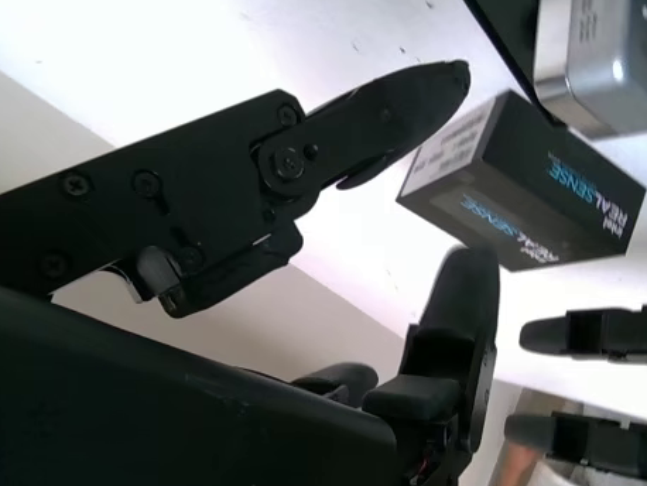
Looking at this photo, what's the depth of the spot at pixel [486, 134]? Tell me briefly.
0.253 m, roughly.

How much farther from the camera is the spot at pixel [561, 271] than the spot at pixel [554, 247]? Tell me briefly.
Looks like 0.124 m.

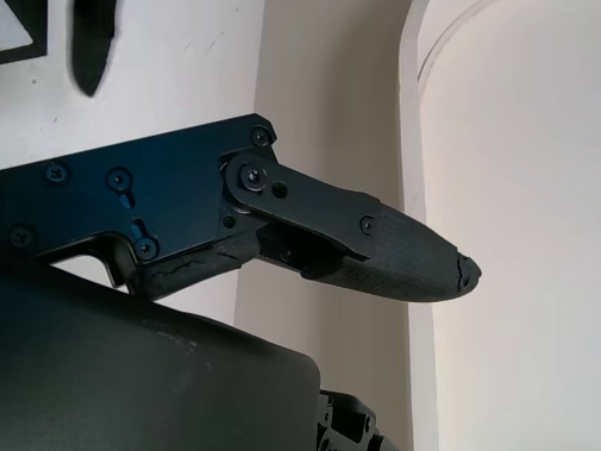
Looking at this photo, what's the depth of the spot at pixel [41, 132]? Tell me briefly.
0.308 m, roughly.

How much farther from the camera is the spot at pixel [125, 89] than the spot at pixel [64, 96]? Tell me briefly.
Looks like 0.091 m.

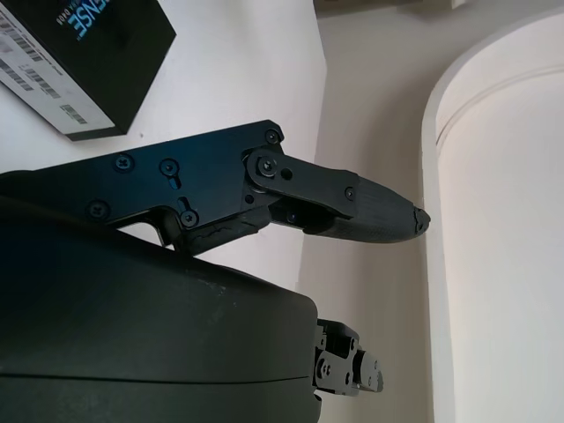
Looking at this photo, what's the depth of the spot at pixel [138, 140]? Tell me briefly.
0.268 m, roughly.

